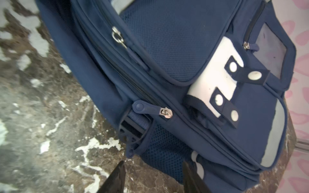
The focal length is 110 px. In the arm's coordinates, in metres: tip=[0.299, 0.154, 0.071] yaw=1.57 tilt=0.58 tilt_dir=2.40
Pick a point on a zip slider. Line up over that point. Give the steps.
Zip slider: pixel (165, 112)
Where the gripper would land: (142, 144)
Gap right in the picture ≈ 0.025 m
Gap up in the picture ≈ 0.032 m
Picture right, in the arm's axes = (cos(yaw), sin(yaw)) = (cos(1.57), sin(1.57)) = (0.001, 1.000)
Picture up, in the arm's axes = (-sin(yaw), cos(yaw)) = (-1.000, 0.001)
Move = gap right * picture right + gap up * picture up = 0.025 * (0.001, 1.000) + 0.032 * (-1.000, 0.001) = (-0.032, 0.025) m
New position = tip + move = (0.299, 0.154) + (-0.032, 0.025) = (0.267, 0.179) m
Length of the move = sqrt((-0.032)^2 + 0.025^2) = 0.041 m
Lined up already (within 0.02 m)? 0.041 >= 0.02, so no
